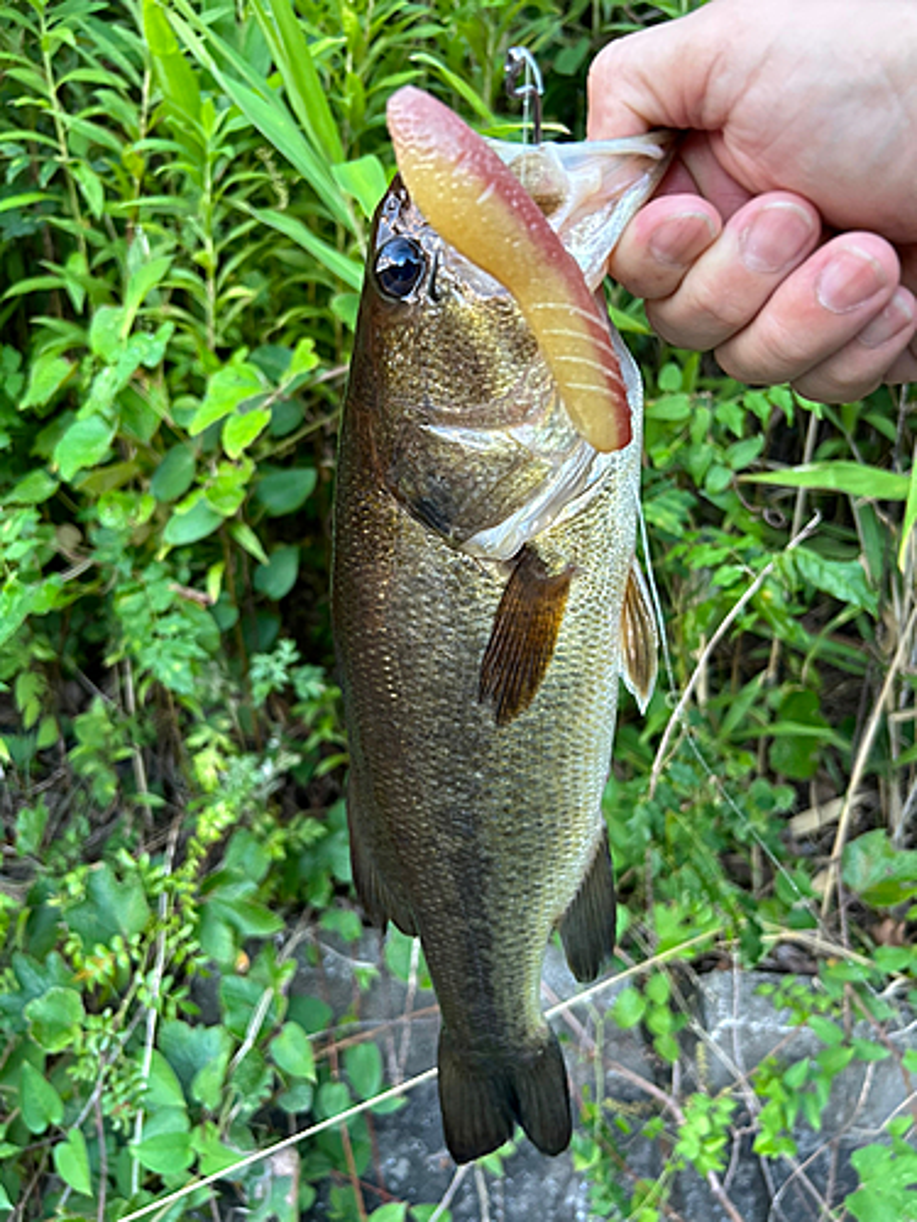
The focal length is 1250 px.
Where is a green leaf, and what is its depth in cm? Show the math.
Pixel: (262, 108)
Endpoints: (174, 1), (353, 230)
Span in the image = √((353 − 174)² + (230 − 1)²) = 291 px
Real span ≈ 10.8 cm
Depth = focal length × real span / span in the image = 1250 × 10.8 / 291 = 46.4 cm
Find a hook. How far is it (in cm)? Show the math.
Pixel: (526, 86)
Endpoints: (514, 47), (539, 142)
Span in the image = √((539 − 514)² + (142 − 47)²) = 98 px
Real span ≈ 2.7 cm
Depth = focal length × real span / span in the image = 1250 × 2.7 / 98 = 34.4 cm
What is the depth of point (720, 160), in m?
0.423
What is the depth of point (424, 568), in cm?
39.5
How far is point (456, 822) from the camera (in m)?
0.426
